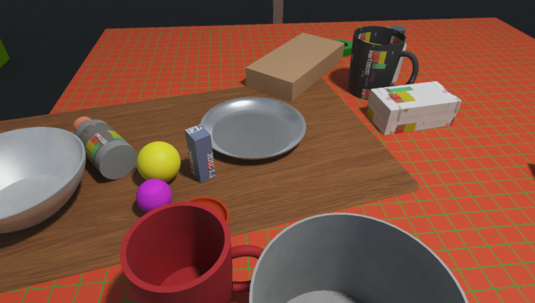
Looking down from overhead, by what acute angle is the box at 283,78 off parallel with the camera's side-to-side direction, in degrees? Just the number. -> 56
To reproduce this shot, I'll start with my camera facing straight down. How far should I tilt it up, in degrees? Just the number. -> 51
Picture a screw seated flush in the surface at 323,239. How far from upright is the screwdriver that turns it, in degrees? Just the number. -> 89
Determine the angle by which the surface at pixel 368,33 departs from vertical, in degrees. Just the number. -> 2
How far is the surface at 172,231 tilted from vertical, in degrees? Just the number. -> 2
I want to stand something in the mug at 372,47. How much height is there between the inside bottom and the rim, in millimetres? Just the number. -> 107
